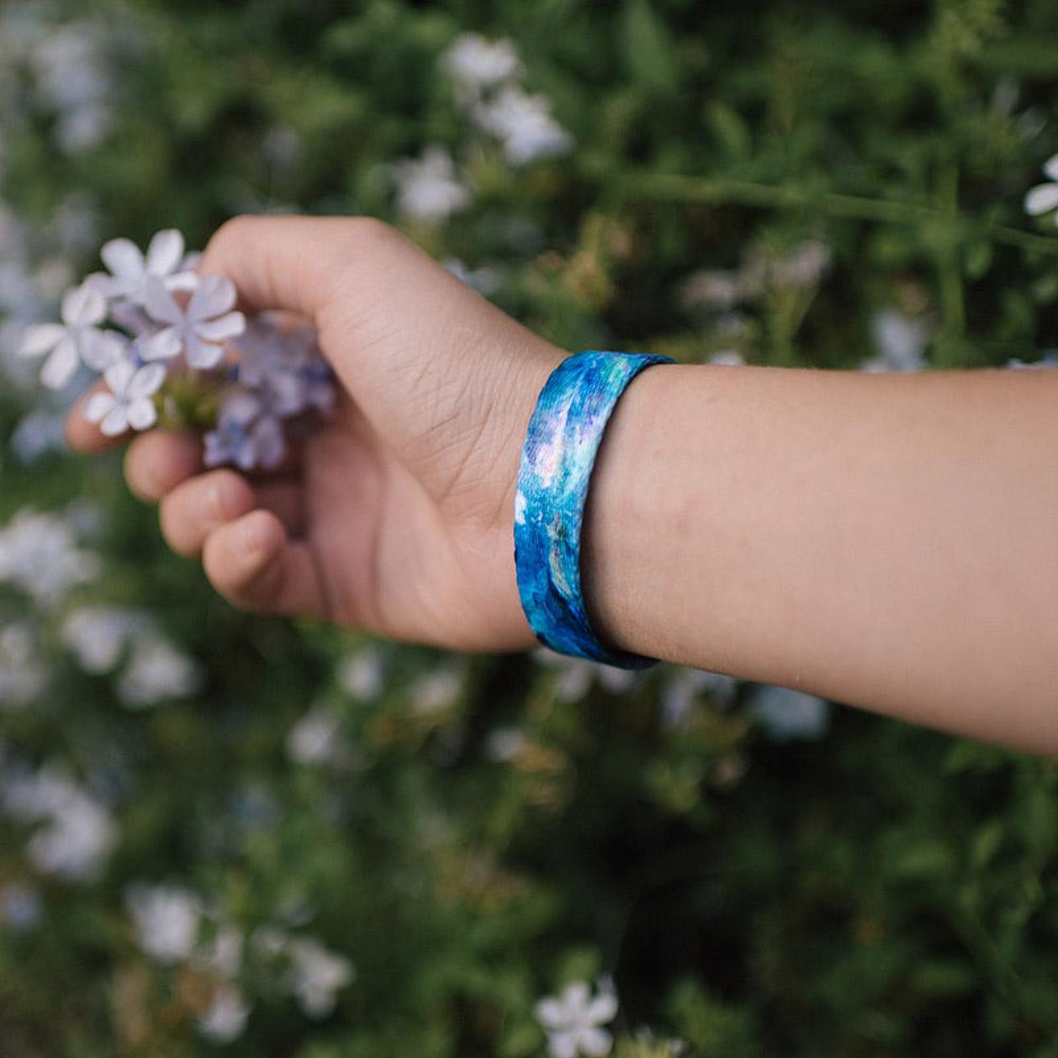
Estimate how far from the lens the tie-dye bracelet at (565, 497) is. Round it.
~29 cm

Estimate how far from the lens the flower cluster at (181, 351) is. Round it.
~33 cm

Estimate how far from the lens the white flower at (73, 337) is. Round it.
~32 cm

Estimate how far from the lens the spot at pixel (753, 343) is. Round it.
~39 cm

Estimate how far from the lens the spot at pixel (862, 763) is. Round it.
~41 cm

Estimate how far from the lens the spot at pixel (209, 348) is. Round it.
~32 cm

